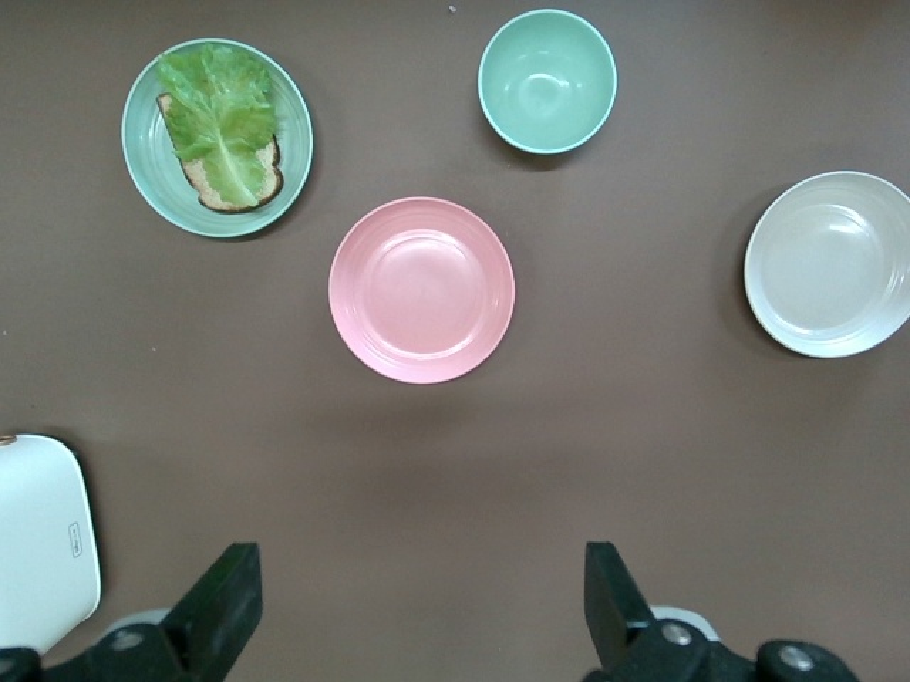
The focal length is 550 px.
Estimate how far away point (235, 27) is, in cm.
58.0
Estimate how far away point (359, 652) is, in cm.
66.9
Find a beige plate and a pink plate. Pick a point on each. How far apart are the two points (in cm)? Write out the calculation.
Beige plate: pixel (829, 262), depth ≈ 59.3 cm
Pink plate: pixel (423, 291), depth ≈ 60.8 cm
Difference in the image plane ≈ 44.3 cm
Depth difference = 60.8 − 59.3 = 1.5 cm
Straight-line distance = √(difference in the image plane² + depth difference²) = √(44.3² + 1.5²) = 44.3 cm
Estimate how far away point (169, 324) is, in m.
0.62
